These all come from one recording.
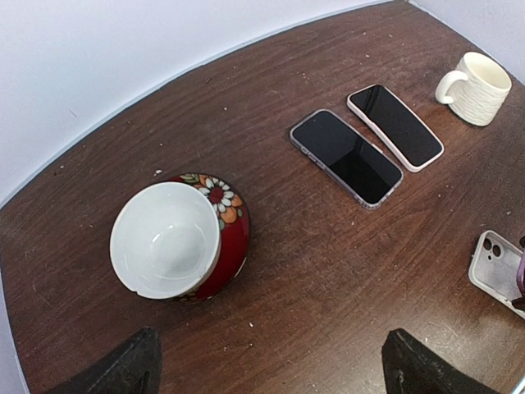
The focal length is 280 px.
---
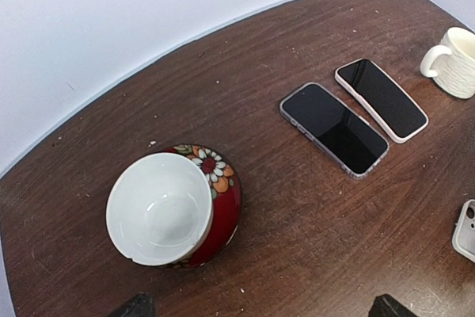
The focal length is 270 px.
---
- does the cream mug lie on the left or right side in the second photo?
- right
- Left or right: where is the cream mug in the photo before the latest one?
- right
